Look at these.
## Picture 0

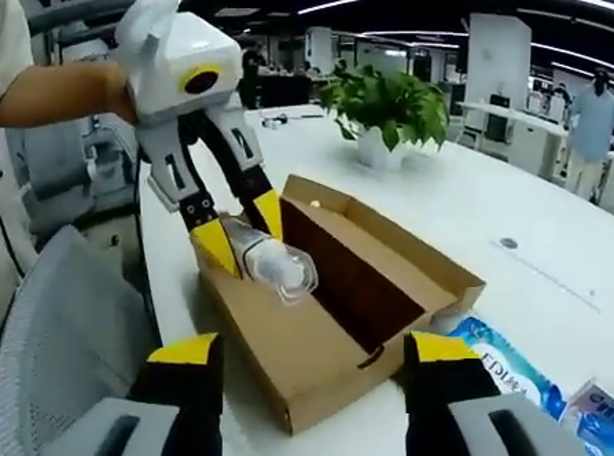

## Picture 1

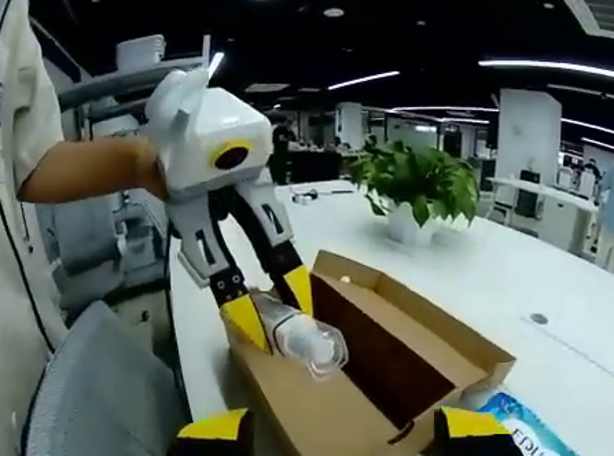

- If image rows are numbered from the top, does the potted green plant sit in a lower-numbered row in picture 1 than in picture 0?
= no
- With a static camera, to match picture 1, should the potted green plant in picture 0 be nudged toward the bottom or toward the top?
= toward the bottom
